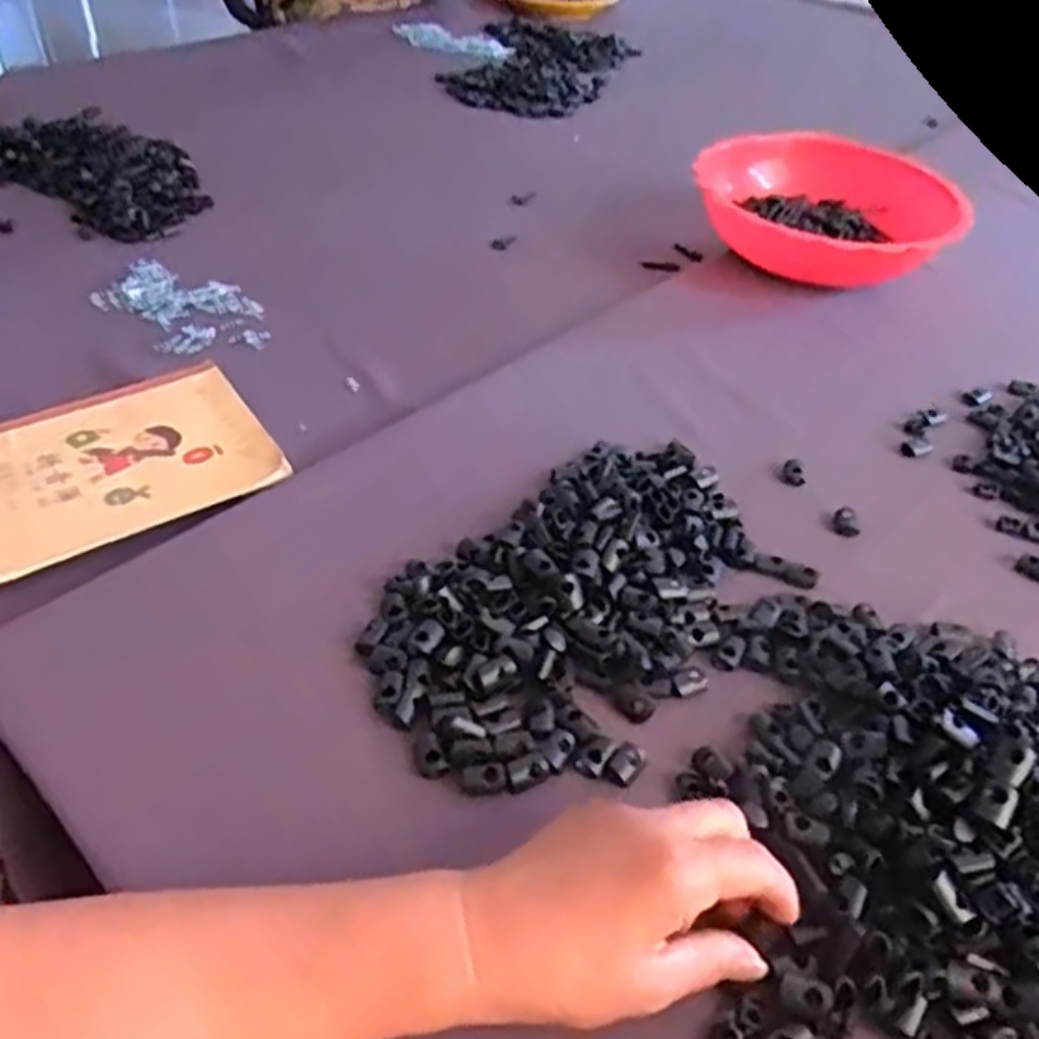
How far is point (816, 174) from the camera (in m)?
0.766
